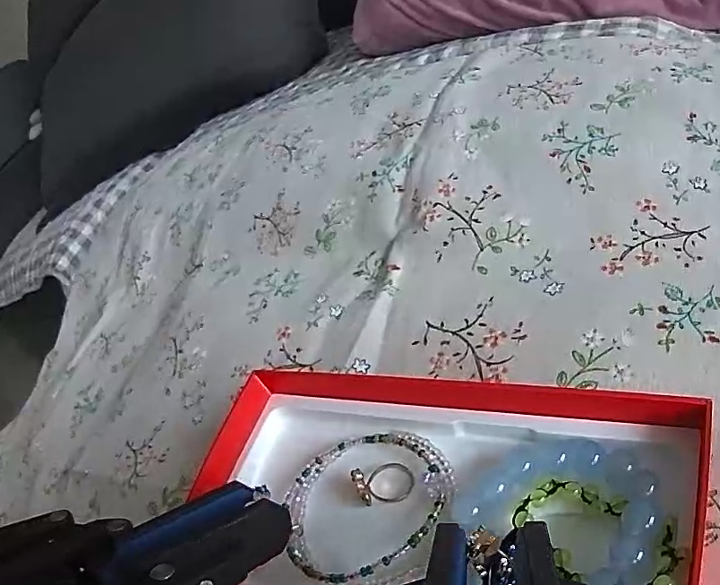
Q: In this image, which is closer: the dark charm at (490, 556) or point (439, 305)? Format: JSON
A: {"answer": "dark charm at (490, 556)"}
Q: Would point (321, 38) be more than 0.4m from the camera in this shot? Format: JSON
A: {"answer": true}
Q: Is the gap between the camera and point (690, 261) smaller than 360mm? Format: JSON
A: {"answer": true}
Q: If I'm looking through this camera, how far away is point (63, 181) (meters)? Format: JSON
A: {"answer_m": 0.874}
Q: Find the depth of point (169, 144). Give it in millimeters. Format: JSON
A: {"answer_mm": 861}
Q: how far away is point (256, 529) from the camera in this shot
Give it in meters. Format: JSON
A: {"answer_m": 0.151}
